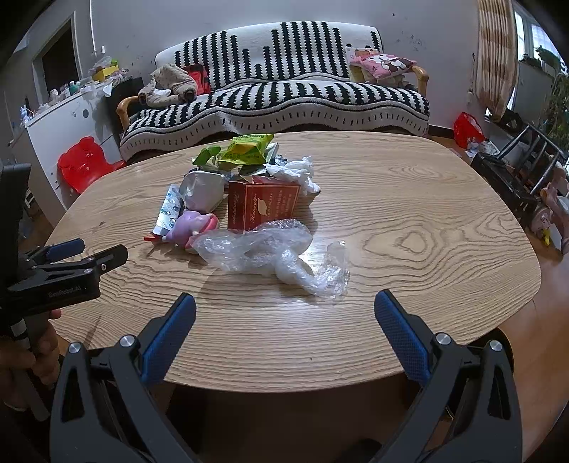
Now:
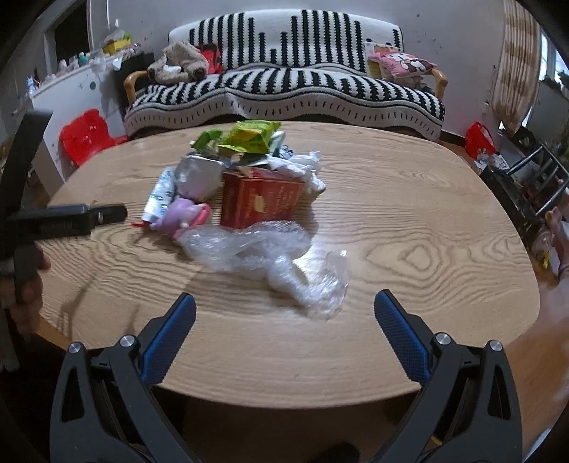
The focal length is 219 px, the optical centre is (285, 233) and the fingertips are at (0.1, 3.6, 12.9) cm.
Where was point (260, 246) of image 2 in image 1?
[266, 244]
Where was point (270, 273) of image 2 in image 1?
[277, 267]
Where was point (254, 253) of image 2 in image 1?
[261, 250]
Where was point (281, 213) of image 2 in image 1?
[282, 214]
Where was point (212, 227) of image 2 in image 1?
[221, 231]
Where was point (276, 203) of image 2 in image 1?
[277, 206]
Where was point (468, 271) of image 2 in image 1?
[463, 250]
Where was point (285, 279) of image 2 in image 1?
[291, 271]
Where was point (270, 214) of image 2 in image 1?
[272, 216]
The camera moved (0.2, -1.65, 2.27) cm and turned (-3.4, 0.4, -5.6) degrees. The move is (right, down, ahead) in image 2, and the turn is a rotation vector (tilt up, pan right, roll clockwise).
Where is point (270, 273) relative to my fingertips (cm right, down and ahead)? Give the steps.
Match in image 1: (277, 267)
Lens distortion: small
With the camera's turn undone = (277, 267) rotated by (3.4, -0.4, 5.6) degrees = (273, 253)
Parallax in y = 253 − 273 = -20 px
Pixels from centre = 253 − 233 = 20 px
Depth = (focal length × move down − pixels from centre × move ahead) / parallax = (219 × (-1.65) − 20 × 2.27) / (-20) = (-361.35 − 45.4) / (-20) = -406.75 / (-20) = 20.3 cm
Right of the camera = (x − centre x) × depth / focal length = (270 − 285) × 20.3 / 219 = -1.4 cm
Down from the camera = (y − centre y) × depth / focal length = (273 − 233) × 20.3 / 219 = 3.7 cm
From the fingertips = (right, down, depth) − fingertips = (-1.4, 3.7, 20.3) − (0.1, 3.6, 12.9) = (-1.5, 0.1, 7.4) cm
Between the fingers? no
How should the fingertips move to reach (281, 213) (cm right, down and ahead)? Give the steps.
Match in image 1: (282, 214)
Lens distortion: small
With the camera's turn undone = (282, 214) rotated by (3.4, -0.4, 5.6) degrees = (283, 201)
Parallax in y = 201 − 213 = -12 px
Pixels from centre = 201 − 233 = -32 px
Depth = (focal length × move down − pixels from centre × move ahead) / parallax = (219 × (-1.65) − (-32) × 2.27) / (-12) = (-361.35 − (-72.64)) / (-12) = -288.71 / (-12) = 24.1 cm
Right of the camera = (x − centre x) × depth / focal length = (281 − 285) × 24.1 / 219 = -0.4 cm
Down from the camera = (y − centre y) × depth / focal length = (213 − 233) × 24.1 / 219 = -2.2 cm
From the fingertips = (right, down, depth) − fingertips = (-0.4, -2.2, 24.1) − (0.1, 3.6, 12.9) = (-0.5, -5.8, 11.2) cm
Between the fingers? no
